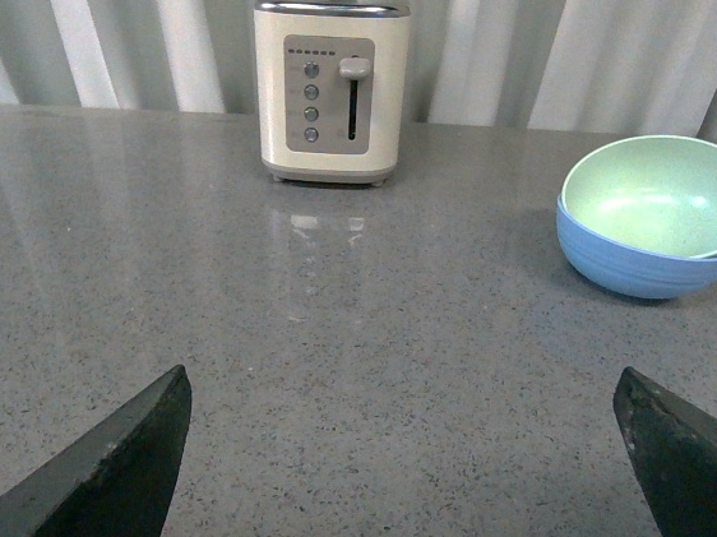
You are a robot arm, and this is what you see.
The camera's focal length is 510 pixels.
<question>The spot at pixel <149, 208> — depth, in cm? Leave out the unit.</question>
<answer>50.3</answer>
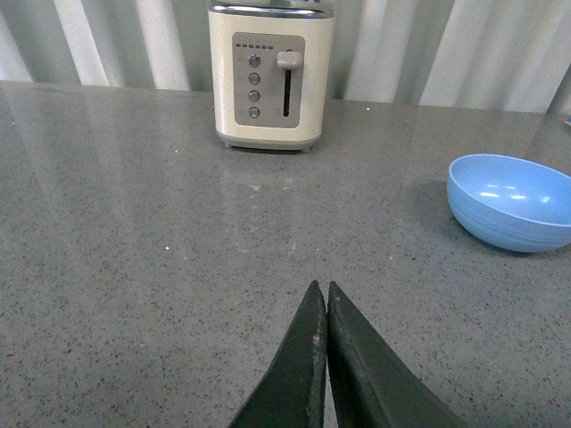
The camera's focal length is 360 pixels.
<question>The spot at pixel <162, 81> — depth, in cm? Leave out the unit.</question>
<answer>72.6</answer>
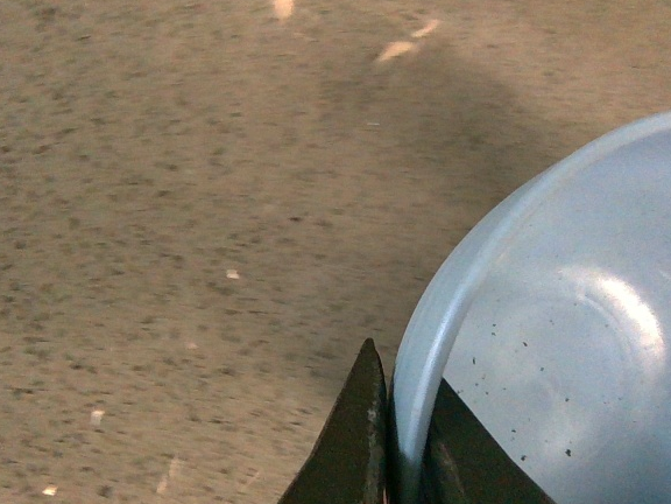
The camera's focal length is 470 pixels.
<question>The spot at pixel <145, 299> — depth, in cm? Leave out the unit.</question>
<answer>14.4</answer>
